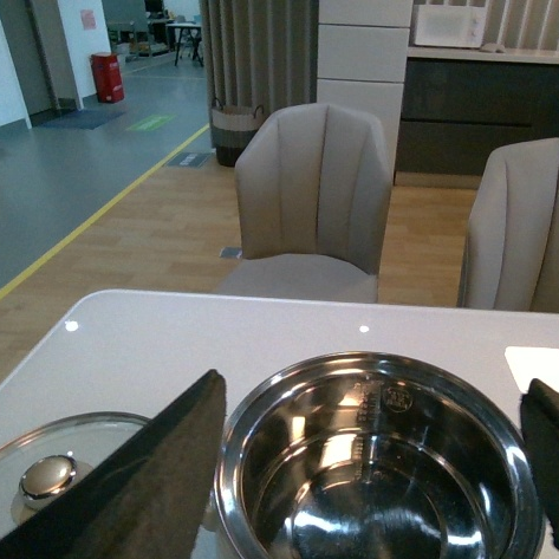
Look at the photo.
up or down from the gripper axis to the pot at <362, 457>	down
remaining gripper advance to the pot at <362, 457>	23.3 centimeters
